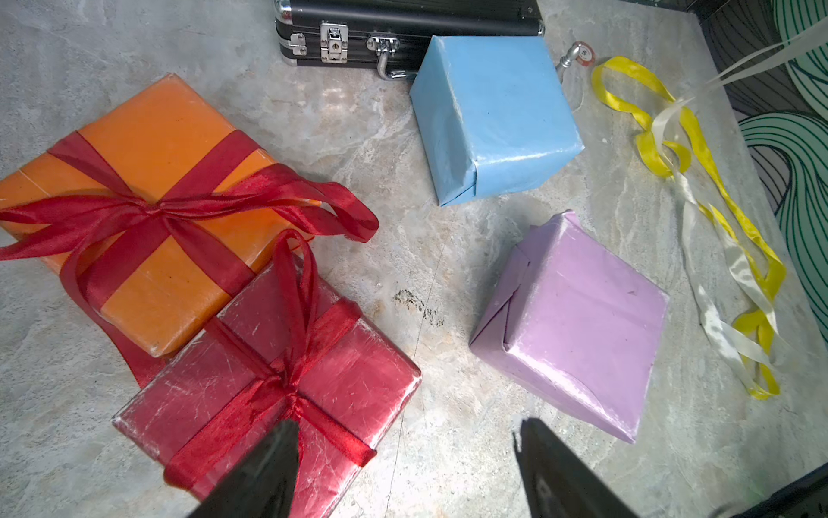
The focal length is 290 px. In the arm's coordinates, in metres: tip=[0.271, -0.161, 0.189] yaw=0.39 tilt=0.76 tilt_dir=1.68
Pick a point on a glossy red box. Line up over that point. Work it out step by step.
Glossy red box: pixel (349, 381)
Going straight down, the gripper lands at: (369, 386)
Gap right in the image ≈ -0.013 m
Gap up in the image ≈ 0.003 m
Image right, in the arm's axes = (cos(yaw), sin(yaw)) = (cos(0.39), sin(0.39)) = (0.925, 0.380)
Image up, in the arm's axes = (-sin(yaw), cos(yaw)) = (-0.380, 0.925)
Move = gap right × image right + gap up × image up = -0.013 × (0.925, 0.380) + 0.003 × (-0.380, 0.925) = (-0.013, -0.002) m
Goal = tip + move = (0.271, -0.161) + (-0.013, -0.002) = (0.258, -0.163) m
Distance to move = √((-0.013)² + (-0.002)²) = 0.013 m
Lined up to begin with (within 0.02 m)? 0.013 < 0.02, so yes
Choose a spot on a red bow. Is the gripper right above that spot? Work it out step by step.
Red bow: pixel (287, 390)
Going straight down, the gripper lands at: (369, 386)
Gap right in the image ≈ -0.050 m
Gap up in the image ≈ 0.001 m
Image right, in the arm's axes = (cos(yaw), sin(yaw)) = (cos(0.39), sin(0.39)) = (0.925, 0.380)
Image up, in the arm's axes = (-sin(yaw), cos(yaw)) = (-0.380, 0.925)
Move = gap right × image right + gap up × image up = -0.050 × (0.925, 0.380) + 0.001 × (-0.380, 0.925) = (-0.047, -0.018) m
Goal = tip + move = (0.271, -0.161) + (-0.047, -0.018) = (0.224, -0.179) m
Distance to move = √((-0.047)² + (-0.018)²) = 0.050 m
Lined up (within 0.02 m)? 0.050 ≥ 0.02, so no
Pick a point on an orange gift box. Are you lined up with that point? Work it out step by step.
Orange gift box: pixel (148, 134)
Going straight down, the gripper lands at: (369, 386)
Gap right in the image ≈ -0.153 m
Gap up in the image ≈ 0.154 m
Image right, in the arm's axes = (cos(yaw), sin(yaw)) = (cos(0.39), sin(0.39)) = (0.925, 0.380)
Image up, in the arm's axes = (-sin(yaw), cos(yaw)) = (-0.380, 0.925)
Move = gap right × image right + gap up × image up = -0.153 × (0.925, 0.380) + 0.154 × (-0.380, 0.925) = (-0.200, 0.084) m
Goal = tip + move = (0.271, -0.161) + (-0.200, 0.084) = (0.071, -0.077) m
Distance to move = √((-0.200)² + 0.084²) = 0.217 m
Lined up (within 0.02 m)? 0.217 ≥ 0.02, so no
